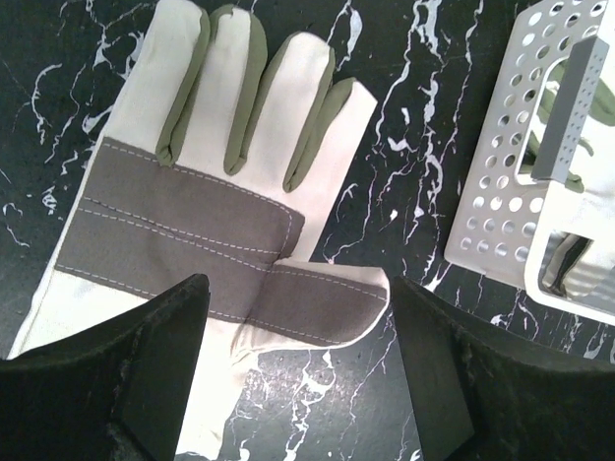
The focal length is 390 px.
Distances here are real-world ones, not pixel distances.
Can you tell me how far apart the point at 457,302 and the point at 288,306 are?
155 millimetres

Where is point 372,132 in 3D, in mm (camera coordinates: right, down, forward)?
(43, -65, 257)

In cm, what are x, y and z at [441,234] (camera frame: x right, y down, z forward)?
(9.9, 0.3, 28.7)

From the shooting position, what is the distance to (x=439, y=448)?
98 millimetres

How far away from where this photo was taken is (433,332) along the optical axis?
10.2cm

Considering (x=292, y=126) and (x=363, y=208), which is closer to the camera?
(x=292, y=126)

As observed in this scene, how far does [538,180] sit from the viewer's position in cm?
21.5

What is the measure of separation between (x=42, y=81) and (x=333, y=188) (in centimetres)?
16.6

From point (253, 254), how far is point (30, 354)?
15.6cm

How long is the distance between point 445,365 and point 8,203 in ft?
0.690

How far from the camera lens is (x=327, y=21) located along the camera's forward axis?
23.7cm

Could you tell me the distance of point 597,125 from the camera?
297 millimetres

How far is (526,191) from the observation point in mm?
229

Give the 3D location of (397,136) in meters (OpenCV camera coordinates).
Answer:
(0.061, -0.064, 0.264)

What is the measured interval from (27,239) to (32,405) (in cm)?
17.5

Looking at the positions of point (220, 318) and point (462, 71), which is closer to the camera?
point (220, 318)

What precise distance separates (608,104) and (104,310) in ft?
1.233

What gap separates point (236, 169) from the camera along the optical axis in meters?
0.218

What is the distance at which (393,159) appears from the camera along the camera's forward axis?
0.265m

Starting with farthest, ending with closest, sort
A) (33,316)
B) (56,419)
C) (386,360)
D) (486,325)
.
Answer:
(386,360)
(33,316)
(486,325)
(56,419)

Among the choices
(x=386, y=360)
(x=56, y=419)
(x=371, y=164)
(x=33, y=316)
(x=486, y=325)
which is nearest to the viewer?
(x=56, y=419)

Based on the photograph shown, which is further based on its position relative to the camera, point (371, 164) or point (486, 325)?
point (371, 164)

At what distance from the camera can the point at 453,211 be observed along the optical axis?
28.9 centimetres
